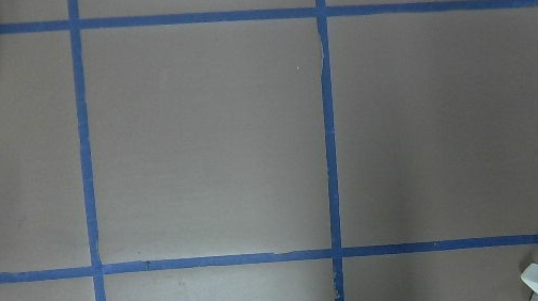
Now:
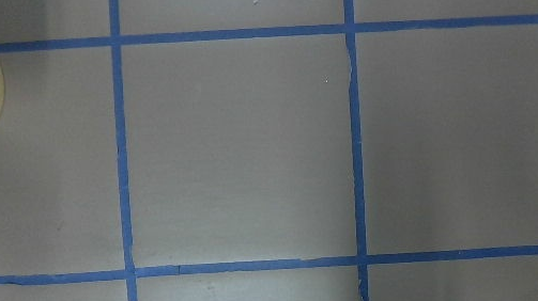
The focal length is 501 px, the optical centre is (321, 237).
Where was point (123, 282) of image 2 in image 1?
[90, 279]
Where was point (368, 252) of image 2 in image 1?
[343, 245]
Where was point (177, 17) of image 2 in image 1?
[139, 1]
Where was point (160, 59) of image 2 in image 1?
[123, 45]
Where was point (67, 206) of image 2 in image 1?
[28, 201]
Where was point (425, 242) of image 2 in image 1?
[400, 234]
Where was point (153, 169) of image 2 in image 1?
[118, 161]
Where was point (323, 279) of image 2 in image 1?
[297, 272]
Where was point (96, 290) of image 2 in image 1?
[61, 288]
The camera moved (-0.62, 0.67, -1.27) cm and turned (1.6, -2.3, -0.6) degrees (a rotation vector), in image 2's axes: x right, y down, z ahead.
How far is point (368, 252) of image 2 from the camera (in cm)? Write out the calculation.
Same point in image 1: (343, 245)
Lens distortion: small
Corrected for the turn = (343, 245) rotated by (-1.6, 2.3, 0.6) degrees = (363, 259)
Disparity in y = 259 - 252 = 7 px, too small to triangulate
Estimated depth ≈ 51.6 cm
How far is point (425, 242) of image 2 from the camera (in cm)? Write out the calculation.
Same point in image 1: (400, 234)
Lens distortion: small
Corrected for the turn = (400, 234) rotated by (-1.6, 2.3, 0.6) degrees = (421, 249)
Disparity in y = 249 - 242 = 7 px, too small to triangulate
Estimated depth ≈ 51.5 cm
